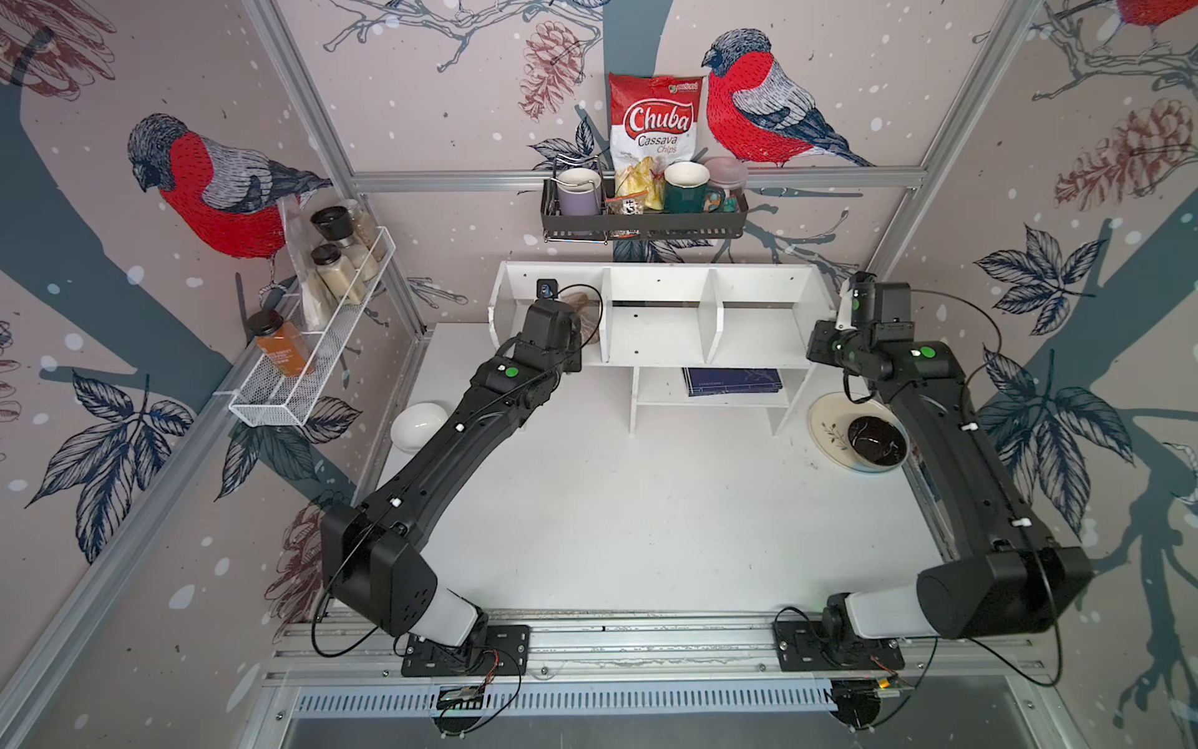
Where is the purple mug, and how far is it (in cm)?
(578, 188), 81.6 cm
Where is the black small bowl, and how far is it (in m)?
(870, 439), 0.962 m
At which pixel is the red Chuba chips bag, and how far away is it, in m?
(655, 117), 0.796 m
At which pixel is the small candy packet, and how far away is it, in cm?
(633, 206), 85.9 cm
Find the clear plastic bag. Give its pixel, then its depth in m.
(297, 216), 0.738 m
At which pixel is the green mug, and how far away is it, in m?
(686, 186), 0.808 m
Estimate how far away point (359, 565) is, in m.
0.450
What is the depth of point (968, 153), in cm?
87.6
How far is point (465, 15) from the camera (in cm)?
76.2
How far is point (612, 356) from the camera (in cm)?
83.7
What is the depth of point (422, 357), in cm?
118.3
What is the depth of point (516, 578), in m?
0.825
